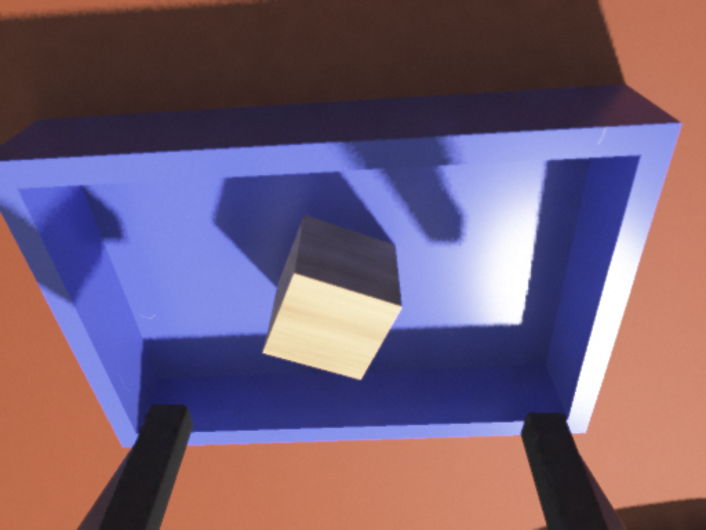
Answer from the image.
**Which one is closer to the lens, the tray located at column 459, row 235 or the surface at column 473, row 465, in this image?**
the tray located at column 459, row 235

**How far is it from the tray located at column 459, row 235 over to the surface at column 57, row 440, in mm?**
146 mm

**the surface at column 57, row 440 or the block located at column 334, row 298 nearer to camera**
the block located at column 334, row 298

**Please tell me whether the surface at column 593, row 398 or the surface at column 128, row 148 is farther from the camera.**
the surface at column 593, row 398

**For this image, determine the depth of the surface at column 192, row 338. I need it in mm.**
138 mm

